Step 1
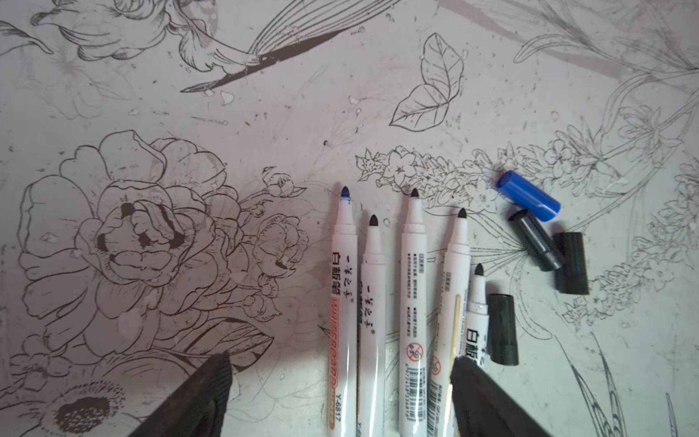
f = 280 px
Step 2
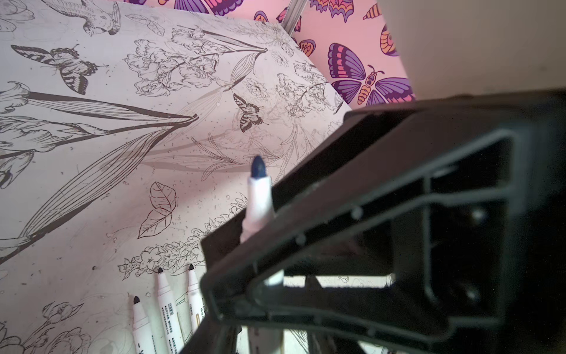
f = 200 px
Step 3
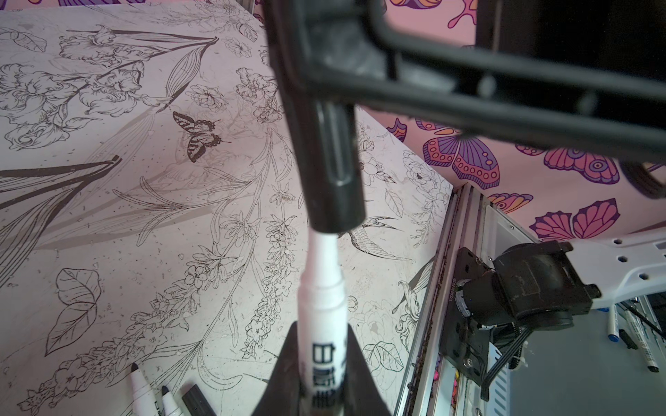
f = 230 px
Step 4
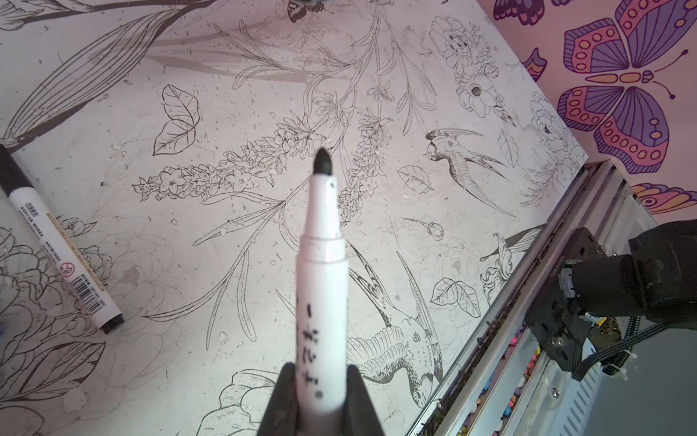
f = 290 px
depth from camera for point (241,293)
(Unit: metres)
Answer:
0.220 m.
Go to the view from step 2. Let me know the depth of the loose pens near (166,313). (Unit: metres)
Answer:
0.190 m.
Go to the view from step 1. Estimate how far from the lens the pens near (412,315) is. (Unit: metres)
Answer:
0.148 m.
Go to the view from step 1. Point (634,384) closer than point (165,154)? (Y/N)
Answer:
N.
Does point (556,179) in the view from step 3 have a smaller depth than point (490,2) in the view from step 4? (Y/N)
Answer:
Y.
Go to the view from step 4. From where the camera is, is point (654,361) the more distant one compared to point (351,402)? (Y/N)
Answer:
Y.
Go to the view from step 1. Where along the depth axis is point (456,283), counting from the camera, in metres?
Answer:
0.153 m.
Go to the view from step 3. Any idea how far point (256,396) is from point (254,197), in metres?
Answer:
0.212 m.
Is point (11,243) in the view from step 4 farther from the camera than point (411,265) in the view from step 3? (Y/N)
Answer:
N.
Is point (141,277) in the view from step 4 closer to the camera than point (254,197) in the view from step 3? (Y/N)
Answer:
Y.
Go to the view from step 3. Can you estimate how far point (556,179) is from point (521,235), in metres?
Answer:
0.136 m.
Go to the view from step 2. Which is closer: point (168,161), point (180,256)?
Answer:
Point (180,256).
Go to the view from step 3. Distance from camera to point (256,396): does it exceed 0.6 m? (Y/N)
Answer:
N.
